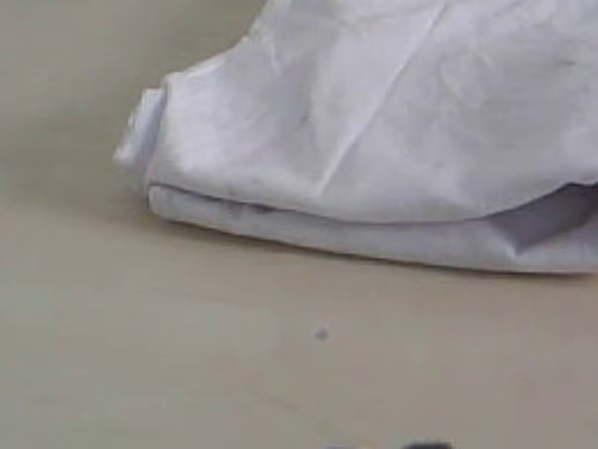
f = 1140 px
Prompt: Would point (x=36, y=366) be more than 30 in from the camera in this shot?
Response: No

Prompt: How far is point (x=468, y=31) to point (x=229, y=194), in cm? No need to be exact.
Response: 14 cm

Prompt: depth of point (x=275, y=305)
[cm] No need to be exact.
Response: 42 cm

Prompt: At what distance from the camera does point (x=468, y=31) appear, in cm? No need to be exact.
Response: 50 cm

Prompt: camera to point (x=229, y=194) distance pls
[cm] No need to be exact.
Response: 45 cm

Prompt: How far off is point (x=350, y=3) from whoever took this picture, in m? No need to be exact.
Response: 0.52 m

